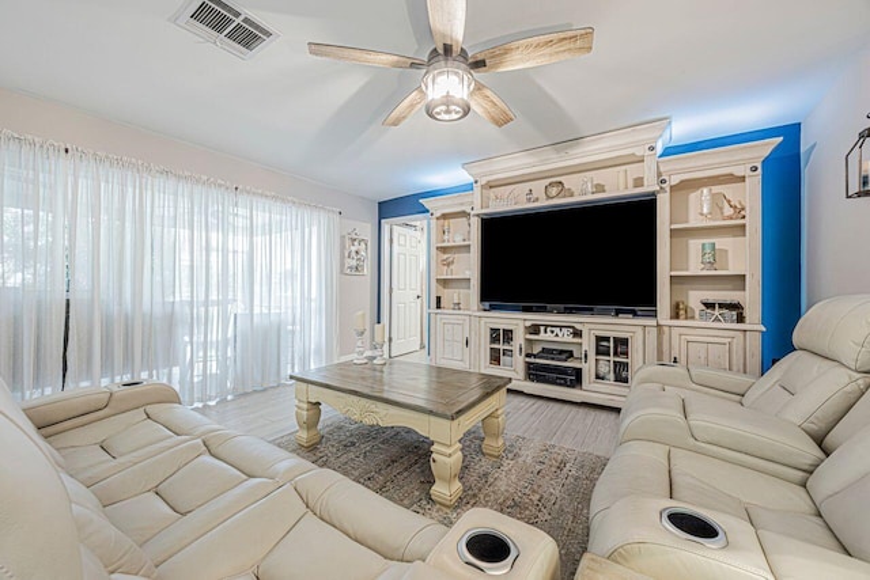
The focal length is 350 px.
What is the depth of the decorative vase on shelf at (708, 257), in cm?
307.4
